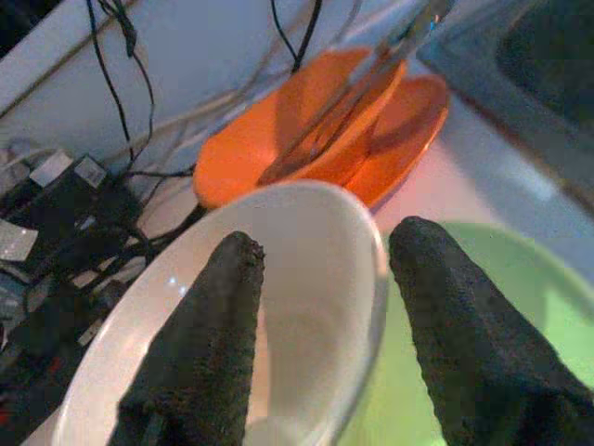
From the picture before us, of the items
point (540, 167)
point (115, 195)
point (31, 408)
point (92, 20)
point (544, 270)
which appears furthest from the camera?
point (115, 195)

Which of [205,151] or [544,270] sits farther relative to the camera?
[205,151]

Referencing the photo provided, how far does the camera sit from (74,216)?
45.6 cm

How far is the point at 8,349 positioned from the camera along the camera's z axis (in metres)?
0.326

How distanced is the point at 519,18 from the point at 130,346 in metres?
0.408

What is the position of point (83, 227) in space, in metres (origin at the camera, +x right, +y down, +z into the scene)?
(-0.266, 0.001, 0.459)

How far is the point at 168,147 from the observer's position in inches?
19.61

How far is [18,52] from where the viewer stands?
42.1 centimetres

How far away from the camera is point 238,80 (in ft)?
1.469

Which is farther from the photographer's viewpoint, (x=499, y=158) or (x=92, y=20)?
(x=92, y=20)

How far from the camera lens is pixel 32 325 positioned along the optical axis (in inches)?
11.98

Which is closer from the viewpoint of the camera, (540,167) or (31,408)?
(540,167)

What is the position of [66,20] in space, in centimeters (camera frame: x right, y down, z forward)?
(-25.1, -22.2, 39.7)

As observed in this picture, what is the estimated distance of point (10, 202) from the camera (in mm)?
452

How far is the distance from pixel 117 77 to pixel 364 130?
0.349 meters

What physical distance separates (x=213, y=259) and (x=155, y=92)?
0.432 meters

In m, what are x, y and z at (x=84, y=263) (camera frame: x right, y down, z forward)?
(-0.264, 0.046, 0.458)

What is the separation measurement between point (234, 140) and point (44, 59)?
271 mm

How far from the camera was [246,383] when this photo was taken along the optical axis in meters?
0.075

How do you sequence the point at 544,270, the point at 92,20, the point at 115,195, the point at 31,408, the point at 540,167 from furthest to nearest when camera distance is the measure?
the point at 115,195 > the point at 92,20 > the point at 31,408 > the point at 540,167 > the point at 544,270

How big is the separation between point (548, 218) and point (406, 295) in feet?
0.467

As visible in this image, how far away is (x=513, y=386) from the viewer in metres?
0.054

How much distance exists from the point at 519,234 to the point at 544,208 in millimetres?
20
